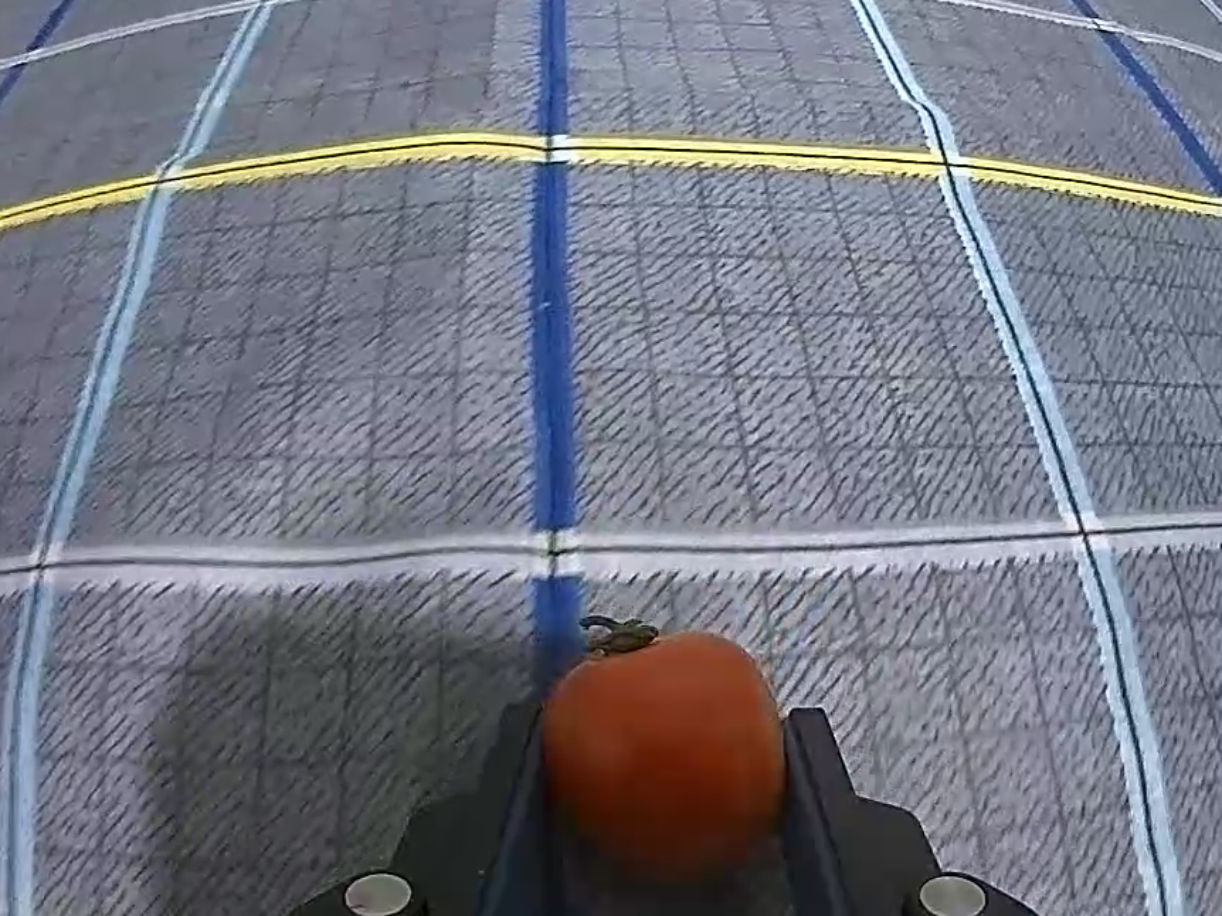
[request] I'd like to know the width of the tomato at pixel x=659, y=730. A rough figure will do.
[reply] Approx. 3 centimetres
